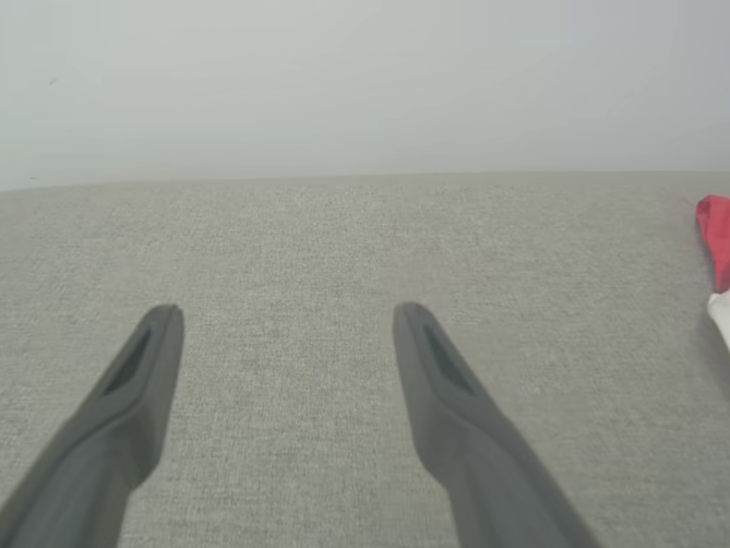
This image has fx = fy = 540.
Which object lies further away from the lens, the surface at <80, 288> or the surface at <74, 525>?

The surface at <80, 288>

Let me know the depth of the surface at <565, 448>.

209 millimeters

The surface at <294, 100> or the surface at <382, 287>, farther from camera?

The surface at <294, 100>

